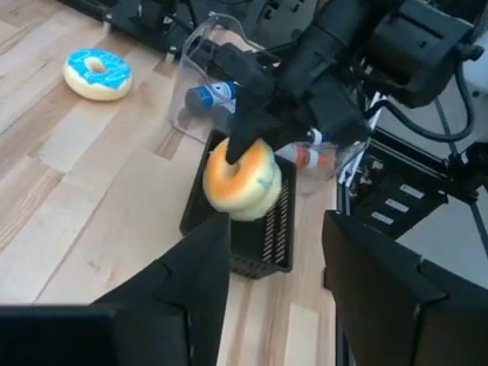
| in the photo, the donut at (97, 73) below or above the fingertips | above |
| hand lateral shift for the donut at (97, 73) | left by 19.8 cm |
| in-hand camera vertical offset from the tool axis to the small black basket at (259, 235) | down by 16.9 cm |
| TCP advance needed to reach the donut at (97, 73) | 38.2 cm |
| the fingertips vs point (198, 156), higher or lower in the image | lower |
